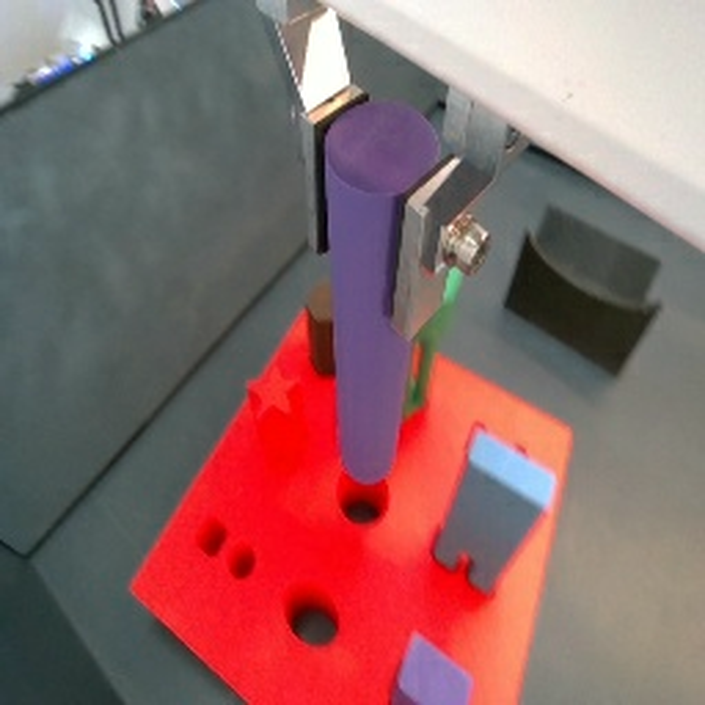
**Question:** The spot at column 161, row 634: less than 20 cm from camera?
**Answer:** no

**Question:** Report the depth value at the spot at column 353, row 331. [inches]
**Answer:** 6.4 in

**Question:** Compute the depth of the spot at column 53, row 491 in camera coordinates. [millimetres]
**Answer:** 340 mm

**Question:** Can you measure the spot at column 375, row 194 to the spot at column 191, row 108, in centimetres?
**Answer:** 36.6 cm

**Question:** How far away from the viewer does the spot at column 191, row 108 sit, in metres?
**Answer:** 0.416 m

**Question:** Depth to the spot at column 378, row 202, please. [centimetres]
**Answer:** 12.1 cm

